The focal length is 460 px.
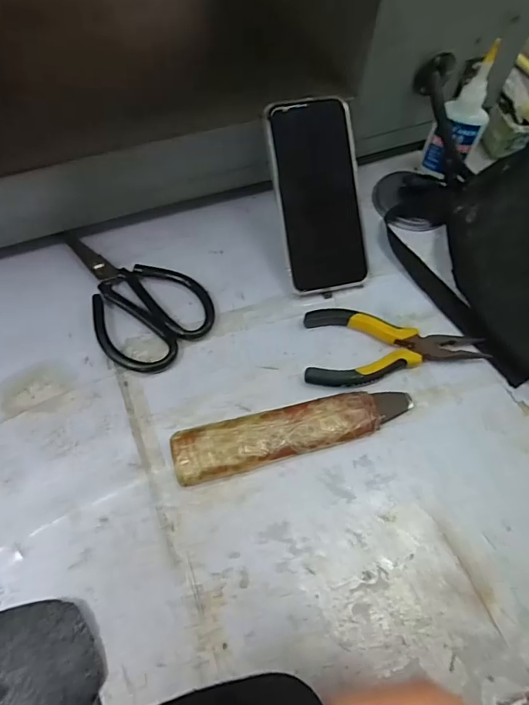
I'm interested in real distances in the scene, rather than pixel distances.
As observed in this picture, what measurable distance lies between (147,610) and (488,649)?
0.23 metres

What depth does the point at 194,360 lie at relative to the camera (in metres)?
0.39

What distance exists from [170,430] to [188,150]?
9.60 inches

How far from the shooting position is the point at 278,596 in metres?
0.31

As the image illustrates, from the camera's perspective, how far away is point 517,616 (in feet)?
1.02

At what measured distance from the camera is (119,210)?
0.41 metres

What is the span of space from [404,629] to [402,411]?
15.1cm

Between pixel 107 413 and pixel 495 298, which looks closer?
pixel 107 413

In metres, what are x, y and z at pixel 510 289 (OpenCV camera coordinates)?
(0.214, -0.055, 0.397)

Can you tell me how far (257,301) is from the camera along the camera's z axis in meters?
0.42

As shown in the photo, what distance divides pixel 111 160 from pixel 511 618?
0.46 metres

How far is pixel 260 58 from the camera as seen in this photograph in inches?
18.41

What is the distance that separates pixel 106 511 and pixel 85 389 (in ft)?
0.33

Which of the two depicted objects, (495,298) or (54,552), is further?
(495,298)

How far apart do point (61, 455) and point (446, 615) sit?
0.973ft

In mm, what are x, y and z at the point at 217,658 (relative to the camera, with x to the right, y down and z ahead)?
(-30, 195, 291)

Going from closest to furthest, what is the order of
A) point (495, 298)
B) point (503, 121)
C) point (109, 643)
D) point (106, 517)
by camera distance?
point (109, 643) → point (106, 517) → point (495, 298) → point (503, 121)

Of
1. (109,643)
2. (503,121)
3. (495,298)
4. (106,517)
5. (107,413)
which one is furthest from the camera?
(503,121)

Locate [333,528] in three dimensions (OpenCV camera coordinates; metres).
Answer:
(0.050, 0.127, 0.330)

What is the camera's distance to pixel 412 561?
1.055 feet

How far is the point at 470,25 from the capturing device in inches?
16.01

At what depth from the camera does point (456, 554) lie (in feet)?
1.07

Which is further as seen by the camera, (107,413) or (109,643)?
(107,413)
